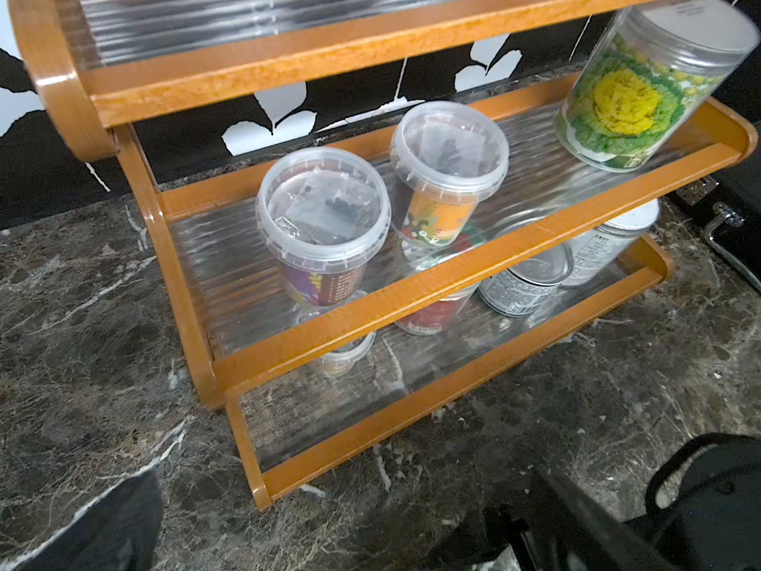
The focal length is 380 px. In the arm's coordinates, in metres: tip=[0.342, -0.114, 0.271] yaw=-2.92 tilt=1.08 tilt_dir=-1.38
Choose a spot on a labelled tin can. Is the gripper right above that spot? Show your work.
Labelled tin can: at (515, 292)
Where the gripper would land: (324, 538)
Error right in the image ≈ 0.178 m
Error up in the image ≈ 0.185 m
Image right, in the arm's axes = (cos(yaw), sin(yaw)) = (cos(-2.92), sin(-2.92)) = (-0.976, -0.220)
Image up, in the arm's axes = (-sin(yaw), cos(yaw)) = (0.220, -0.976)
Move = error right × image right + error up × image up = 0.178 × (-0.976, -0.220) + 0.185 × (0.220, -0.976) = (-0.133, -0.220) m
Goal = tip + move = (0.342, -0.114) + (-0.133, -0.220) = (0.209, -0.334) m
Length of the move = √((-0.133)² + (-0.220)²) = 0.257 m
Lined up (within 0.02 m)? 0.257 ≥ 0.02, so no
